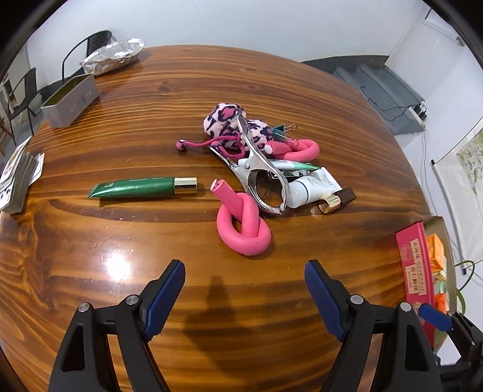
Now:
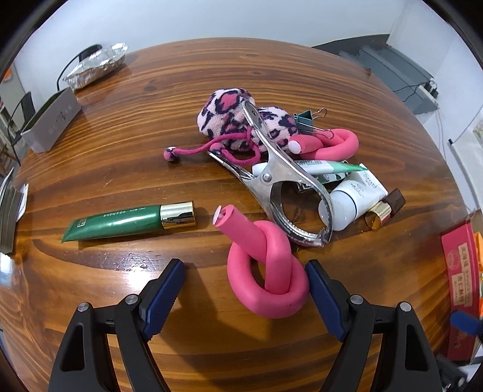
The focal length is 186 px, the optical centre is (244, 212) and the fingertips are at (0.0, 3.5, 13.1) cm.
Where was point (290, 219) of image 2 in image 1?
[261, 197]
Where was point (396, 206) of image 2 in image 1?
[345, 198]
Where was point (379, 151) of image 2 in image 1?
[344, 159]
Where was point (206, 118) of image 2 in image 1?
[210, 123]
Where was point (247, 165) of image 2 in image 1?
[235, 158]
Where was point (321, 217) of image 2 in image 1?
[282, 198]
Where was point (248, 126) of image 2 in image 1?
[239, 132]
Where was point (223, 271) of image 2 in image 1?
[213, 225]
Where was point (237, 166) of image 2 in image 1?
[228, 158]
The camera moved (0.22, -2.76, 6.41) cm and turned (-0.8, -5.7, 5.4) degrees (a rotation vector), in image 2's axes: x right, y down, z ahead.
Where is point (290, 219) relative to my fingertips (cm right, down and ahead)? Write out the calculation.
Same point in image 1: (261, 197)
Lens distortion: small
Corrected for the turn = (261, 197) rotated by (0.8, 5.7, -5.4) degrees = (278, 192)
Disparity in y = 192 - 219 = -27 px
Pixels from centre = 192 - 212 = -20 px
Depth = (focal length * move down - pixels from centre * move ahead) / disparity = (186 * (-2.76) - (-20) * 6.41) / (-27) = (-513.36 - (-128.2)) / (-27) = -385.16 / (-27) = 14.3 cm
Right of the camera = (x - centre x) * depth / focal length = (290 - 244) * 14.3 / 186 = 3.5 cm
Down from the camera = (y - centre y) * depth / focal length = (219 - 212) * 14.3 / 186 = 0.5 cm
Offset = (right, down, depth) - fingertips = (3.5, 0.5, 14.3) - (0.0, 3.5, 13.1) = (3.5, -3.0, 1.2) cm
Between the fingers? no
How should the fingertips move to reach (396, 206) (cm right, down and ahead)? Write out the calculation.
Same point in image 1: (345, 198)
Lens distortion: too large to triangulate
Estimated depth: about 13.6 cm
Right of the camera: about 14.6 cm
Down from the camera: about -0.6 cm
Offset = (right, down, depth) - fingertips = (14.6, -0.6, 13.6) - (0.0, 3.5, 13.1) = (14.6, -4.1, 0.5) cm
Between the fingers? no
